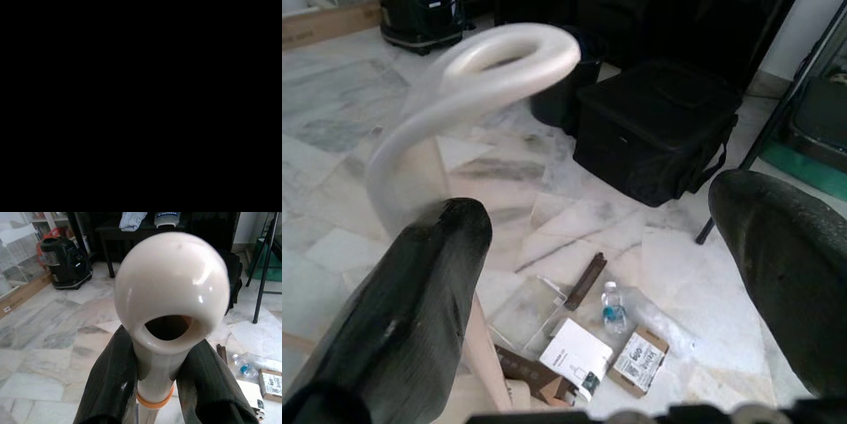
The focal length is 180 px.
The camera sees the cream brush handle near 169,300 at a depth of 5.7 centimetres.
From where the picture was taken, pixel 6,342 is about 114.3 centimetres away.
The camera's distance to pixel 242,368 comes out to 81.2 centimetres.
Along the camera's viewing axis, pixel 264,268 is 97.2 centimetres out.
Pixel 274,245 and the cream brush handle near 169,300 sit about 117.9 centimetres from each other.
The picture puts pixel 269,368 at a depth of 79.7 centimetres.
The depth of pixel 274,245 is 94.4 centimetres.
